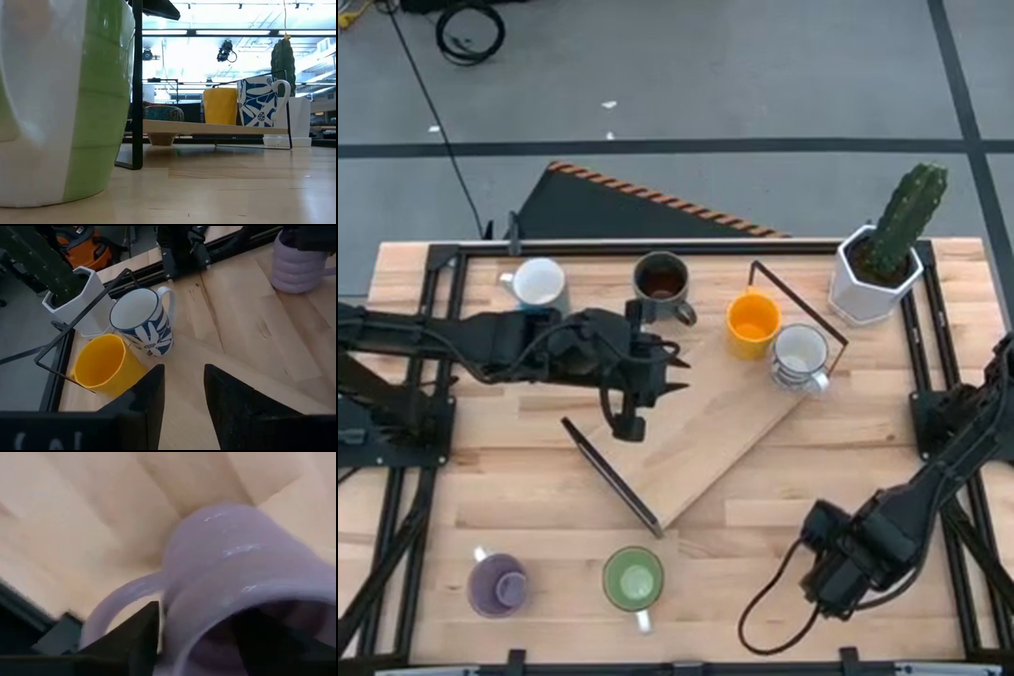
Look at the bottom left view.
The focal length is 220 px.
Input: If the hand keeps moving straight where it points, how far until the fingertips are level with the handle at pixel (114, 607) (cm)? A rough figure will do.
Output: 3
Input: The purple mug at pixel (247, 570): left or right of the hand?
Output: right
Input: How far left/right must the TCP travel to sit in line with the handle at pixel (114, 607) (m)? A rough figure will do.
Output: left by 0.05
